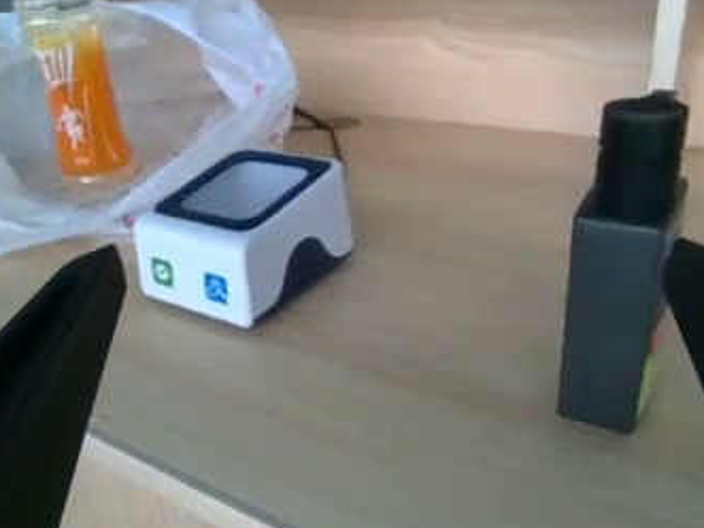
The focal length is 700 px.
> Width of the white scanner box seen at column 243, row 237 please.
About 143 mm.
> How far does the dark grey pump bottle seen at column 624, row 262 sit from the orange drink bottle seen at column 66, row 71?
About 524 mm.
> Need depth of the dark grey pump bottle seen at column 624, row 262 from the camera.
About 269 mm.
